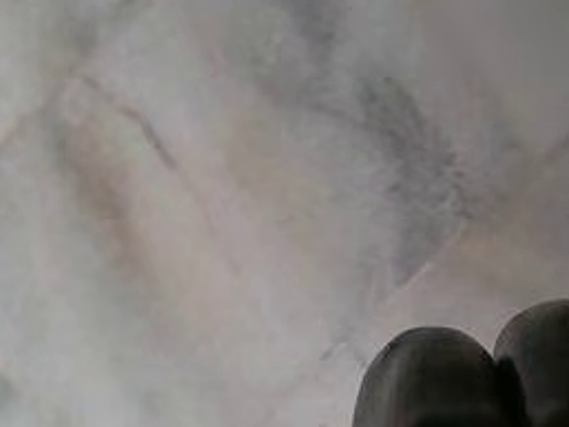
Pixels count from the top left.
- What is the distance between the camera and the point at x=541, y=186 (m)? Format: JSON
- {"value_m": 0.639}
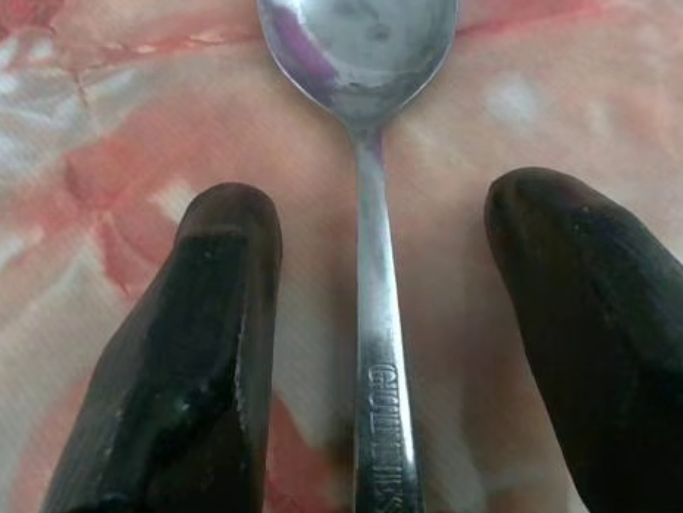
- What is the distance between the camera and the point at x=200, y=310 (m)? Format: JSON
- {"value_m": 0.064}
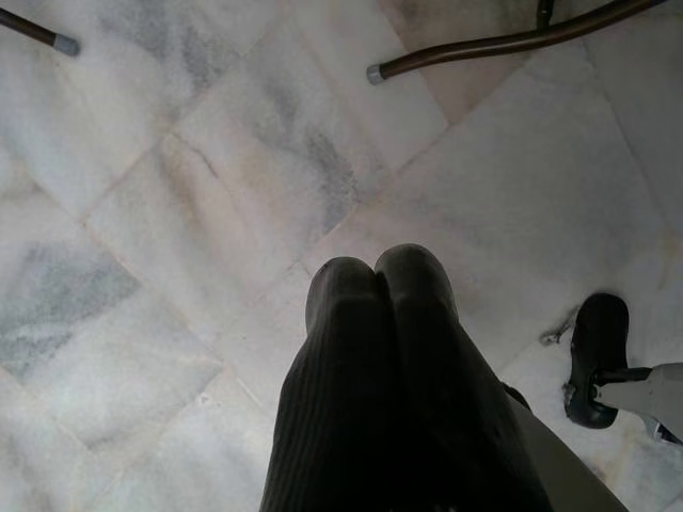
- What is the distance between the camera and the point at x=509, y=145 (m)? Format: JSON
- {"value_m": 0.644}
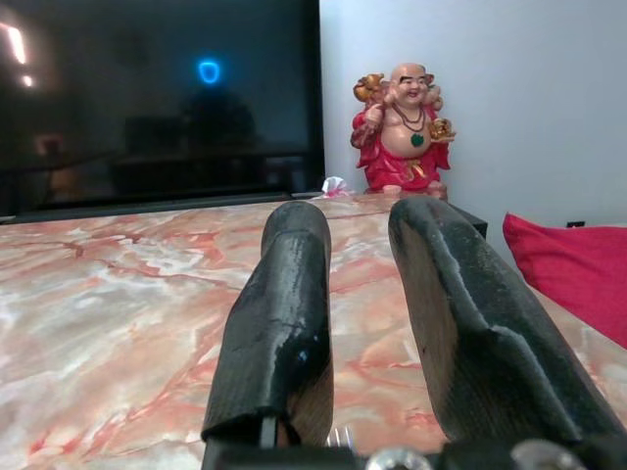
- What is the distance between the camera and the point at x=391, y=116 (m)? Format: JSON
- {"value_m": 1.200}
